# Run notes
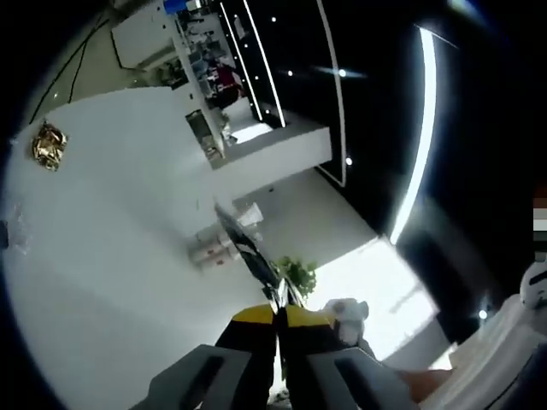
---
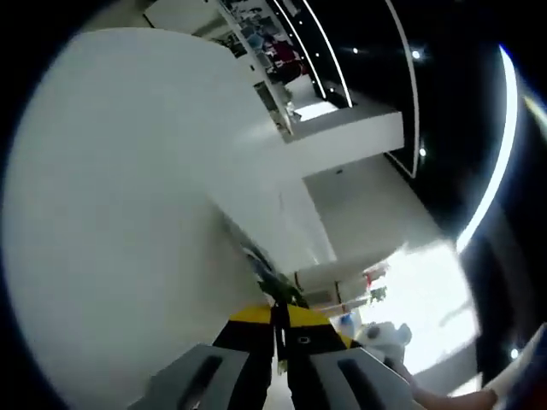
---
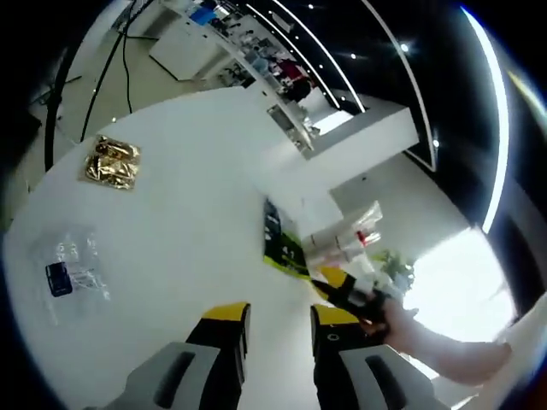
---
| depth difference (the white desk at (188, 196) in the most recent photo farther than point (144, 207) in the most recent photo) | 0.2 feet. |
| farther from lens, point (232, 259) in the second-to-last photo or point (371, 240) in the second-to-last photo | Point (371, 240) in the second-to-last photo. |
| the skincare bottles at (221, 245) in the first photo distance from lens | 1.2 feet. |
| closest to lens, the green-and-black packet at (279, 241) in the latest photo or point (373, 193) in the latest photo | The green-and-black packet at (279, 241) in the latest photo. |
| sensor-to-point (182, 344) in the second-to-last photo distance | 0.3 feet. |
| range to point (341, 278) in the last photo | 0.9 feet. |
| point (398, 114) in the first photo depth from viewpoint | 5.6 feet. |
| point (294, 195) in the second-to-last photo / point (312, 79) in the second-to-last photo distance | 20.5 feet. |
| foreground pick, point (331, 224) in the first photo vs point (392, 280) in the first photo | Point (392, 280) in the first photo. |
